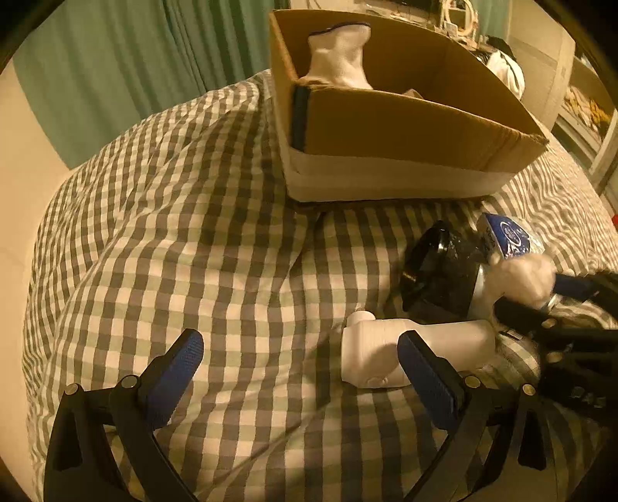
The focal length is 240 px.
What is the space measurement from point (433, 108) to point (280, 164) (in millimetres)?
137

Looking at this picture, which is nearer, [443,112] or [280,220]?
[443,112]

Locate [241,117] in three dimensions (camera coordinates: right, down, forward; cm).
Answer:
(-6.6, -16.8, 22.9)

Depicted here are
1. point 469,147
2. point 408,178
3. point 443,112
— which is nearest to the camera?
point 443,112

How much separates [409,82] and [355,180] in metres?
0.225

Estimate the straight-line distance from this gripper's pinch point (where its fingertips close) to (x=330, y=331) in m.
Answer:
0.034

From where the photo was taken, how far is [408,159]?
0.409 ft

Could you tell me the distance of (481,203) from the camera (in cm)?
18.6

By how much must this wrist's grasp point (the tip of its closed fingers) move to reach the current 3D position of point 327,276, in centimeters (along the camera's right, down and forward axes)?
(2.0, -2.6, 3.6)

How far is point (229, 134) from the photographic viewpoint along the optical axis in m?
0.209

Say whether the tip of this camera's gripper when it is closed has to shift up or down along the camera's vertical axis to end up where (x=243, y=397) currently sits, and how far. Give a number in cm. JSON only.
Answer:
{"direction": "down", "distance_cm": 4.5}

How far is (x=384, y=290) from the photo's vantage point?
0.167 metres

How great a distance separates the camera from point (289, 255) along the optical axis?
6.63 inches

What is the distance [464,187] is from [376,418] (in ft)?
0.611

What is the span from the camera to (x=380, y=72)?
0.207 metres

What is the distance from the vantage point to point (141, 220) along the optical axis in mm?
148

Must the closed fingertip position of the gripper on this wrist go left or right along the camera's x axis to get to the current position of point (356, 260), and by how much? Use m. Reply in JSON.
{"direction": "right", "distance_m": 0.042}

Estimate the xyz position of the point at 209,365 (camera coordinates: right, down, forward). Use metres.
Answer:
(-0.054, 0.061, 0.126)

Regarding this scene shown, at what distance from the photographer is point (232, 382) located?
0.430 ft

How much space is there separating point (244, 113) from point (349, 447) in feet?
1.027

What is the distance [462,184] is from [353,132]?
0.119 m

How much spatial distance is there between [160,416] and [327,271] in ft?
0.448

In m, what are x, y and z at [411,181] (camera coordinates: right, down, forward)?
(0.079, -0.059, 0.148)

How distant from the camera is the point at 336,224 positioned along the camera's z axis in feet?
0.597

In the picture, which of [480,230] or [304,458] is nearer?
[304,458]

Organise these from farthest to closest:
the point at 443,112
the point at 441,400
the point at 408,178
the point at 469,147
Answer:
the point at 408,178, the point at 469,147, the point at 443,112, the point at 441,400
